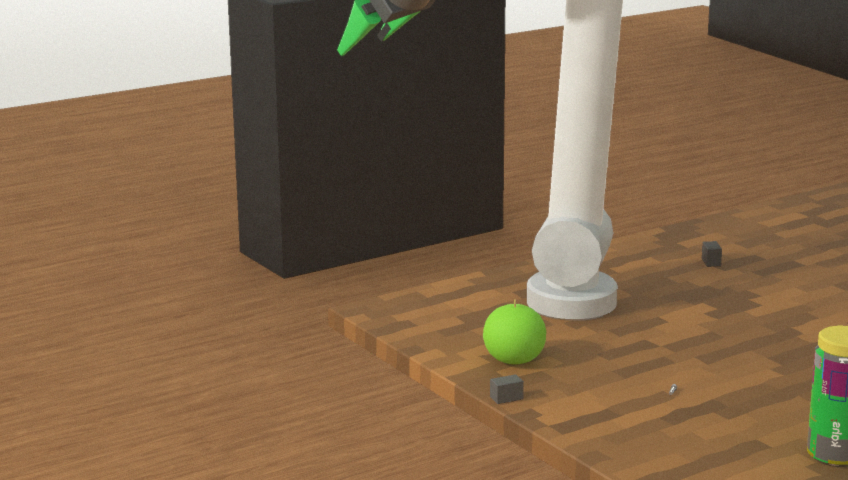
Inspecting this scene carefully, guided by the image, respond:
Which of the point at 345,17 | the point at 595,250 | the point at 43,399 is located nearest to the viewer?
the point at 595,250

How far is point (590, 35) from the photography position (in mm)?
2026

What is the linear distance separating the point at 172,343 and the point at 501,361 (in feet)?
6.818

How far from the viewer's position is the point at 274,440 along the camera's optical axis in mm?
3415

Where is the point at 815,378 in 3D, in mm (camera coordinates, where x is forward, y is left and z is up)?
(1717, -433, -153)

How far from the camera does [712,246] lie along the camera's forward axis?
2.335 meters

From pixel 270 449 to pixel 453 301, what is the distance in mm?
1277

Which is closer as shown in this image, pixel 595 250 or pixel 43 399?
pixel 595 250

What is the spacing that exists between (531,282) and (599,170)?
19.5 cm

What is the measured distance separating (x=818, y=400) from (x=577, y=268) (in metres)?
0.482

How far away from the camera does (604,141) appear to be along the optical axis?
208.8 cm

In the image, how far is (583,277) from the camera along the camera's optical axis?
2120 millimetres

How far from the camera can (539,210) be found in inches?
193.84

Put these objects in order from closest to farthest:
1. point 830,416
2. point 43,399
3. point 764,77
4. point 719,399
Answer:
point 830,416 → point 719,399 → point 43,399 → point 764,77

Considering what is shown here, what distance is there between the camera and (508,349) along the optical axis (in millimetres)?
1964

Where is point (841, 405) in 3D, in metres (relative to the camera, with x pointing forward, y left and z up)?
(1.699, -0.457, -0.181)

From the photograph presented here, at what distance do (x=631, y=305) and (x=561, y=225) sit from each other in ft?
0.581

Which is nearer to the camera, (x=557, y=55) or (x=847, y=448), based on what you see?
(x=847, y=448)

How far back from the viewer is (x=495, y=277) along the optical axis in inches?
90.53

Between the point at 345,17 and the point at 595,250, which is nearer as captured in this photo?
the point at 595,250

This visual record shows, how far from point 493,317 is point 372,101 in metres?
2.436

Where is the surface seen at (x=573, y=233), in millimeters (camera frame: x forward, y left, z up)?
(2104, -202, 9)

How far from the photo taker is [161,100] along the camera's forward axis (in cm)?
629.7
